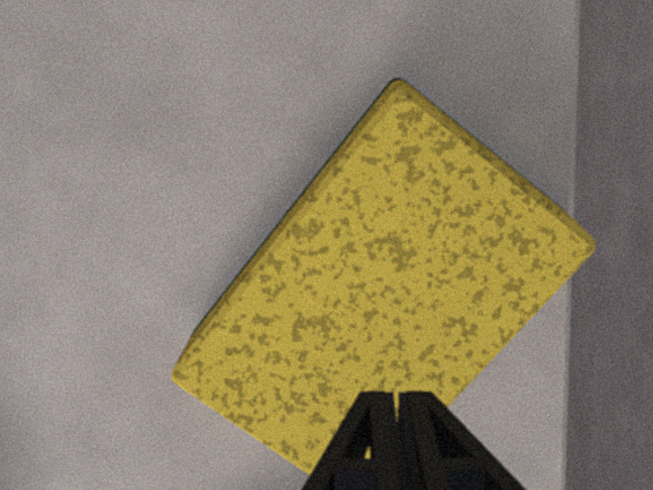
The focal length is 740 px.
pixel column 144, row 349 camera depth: 0.258m.
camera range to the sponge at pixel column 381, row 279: 0.212m.
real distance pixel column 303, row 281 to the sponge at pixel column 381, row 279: 0.022m.
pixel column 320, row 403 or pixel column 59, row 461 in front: Pixel column 320, row 403.
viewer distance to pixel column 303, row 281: 0.213m.
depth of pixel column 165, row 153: 0.237m.
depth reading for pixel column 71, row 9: 0.225m.
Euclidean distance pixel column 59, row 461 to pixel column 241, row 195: 0.122m.
